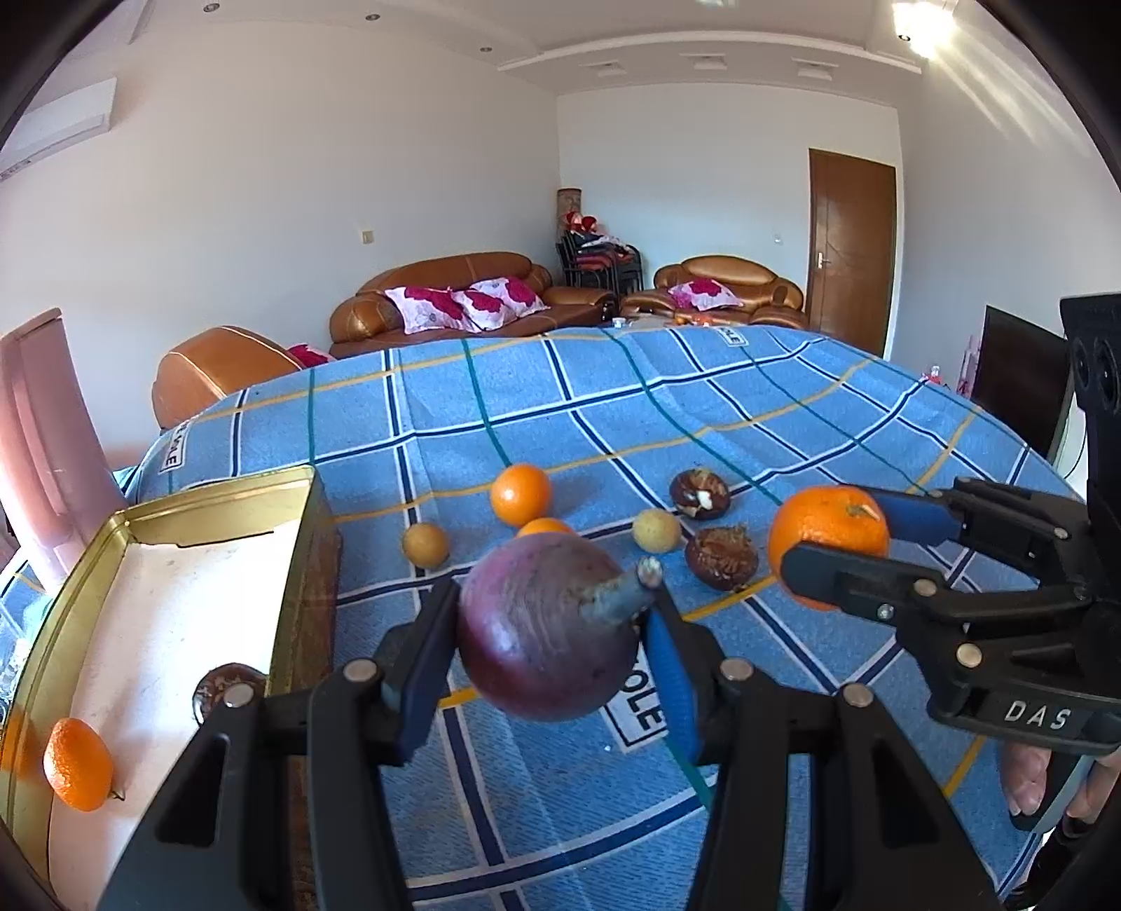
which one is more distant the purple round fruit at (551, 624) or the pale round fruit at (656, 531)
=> The pale round fruit lies farther out.
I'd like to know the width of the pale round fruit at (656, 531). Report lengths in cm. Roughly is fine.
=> Around 3 centimetres across.
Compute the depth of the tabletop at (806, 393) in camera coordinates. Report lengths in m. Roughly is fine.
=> Depth: 0.40 metres.
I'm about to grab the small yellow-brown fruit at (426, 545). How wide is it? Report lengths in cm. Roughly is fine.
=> 3 centimetres
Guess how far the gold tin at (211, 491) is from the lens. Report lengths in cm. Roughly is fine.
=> That's 22 centimetres.
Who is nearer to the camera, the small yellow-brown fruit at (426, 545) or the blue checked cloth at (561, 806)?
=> The nearer one is the blue checked cloth.
